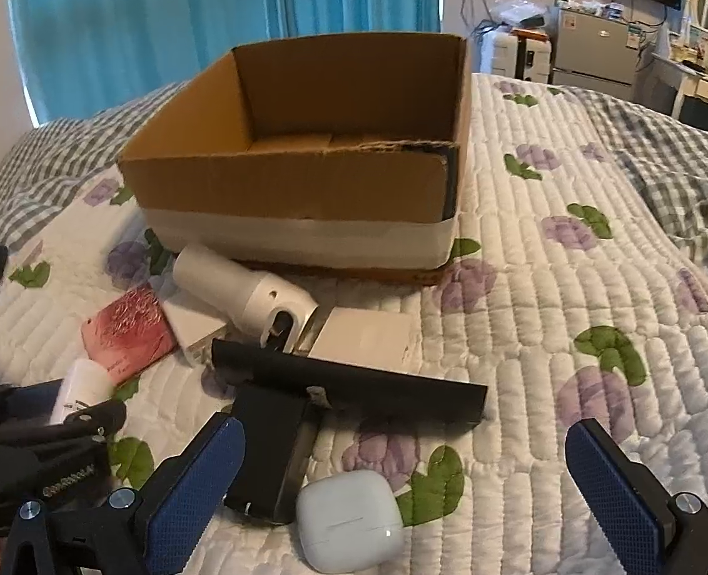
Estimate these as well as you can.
(1) Is there a white earbud case in this image? (Y/N)
Solution: Y.
(2) What distance separates the spot at (251, 224) from the camera? Reply in plain English.
Solution: It's 22.5 cm away.
(3) Tell me the distance from the camera to the black bar at (358, 383). Reply in plain English. It may not be in the frame, in which case answer "not visible".
Solution: Looks like 17.7 cm.
(4) Distance from camera: which is greater, the spot at (301, 315) or the spot at (458, 568)? Reply in plain English.
Solution: It would be the spot at (301, 315).
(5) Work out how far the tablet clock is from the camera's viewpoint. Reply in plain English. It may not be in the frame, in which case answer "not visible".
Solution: not visible
